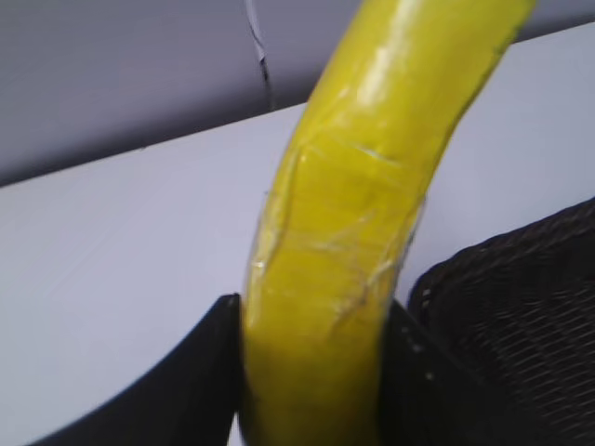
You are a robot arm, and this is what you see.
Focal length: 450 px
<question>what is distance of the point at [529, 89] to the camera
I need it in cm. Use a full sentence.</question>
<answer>The point at [529, 89] lies at roughly 35.1 centimetres from the camera.</answer>
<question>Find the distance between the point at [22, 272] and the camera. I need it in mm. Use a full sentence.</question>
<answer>From the viewpoint of this photo, the point at [22, 272] is 363 millimetres away.</answer>
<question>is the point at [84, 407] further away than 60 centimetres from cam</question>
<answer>no</answer>
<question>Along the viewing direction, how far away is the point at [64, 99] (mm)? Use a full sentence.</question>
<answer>In this image, the depth of the point at [64, 99] is roughly 356 millimetres.</answer>
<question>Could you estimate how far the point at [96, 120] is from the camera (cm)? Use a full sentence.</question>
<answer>The point at [96, 120] appears at a camera distance of 38.3 centimetres.</answer>
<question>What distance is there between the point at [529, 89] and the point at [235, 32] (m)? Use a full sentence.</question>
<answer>The vector from the point at [529, 89] to the point at [235, 32] has a length of 0.227 metres.</answer>
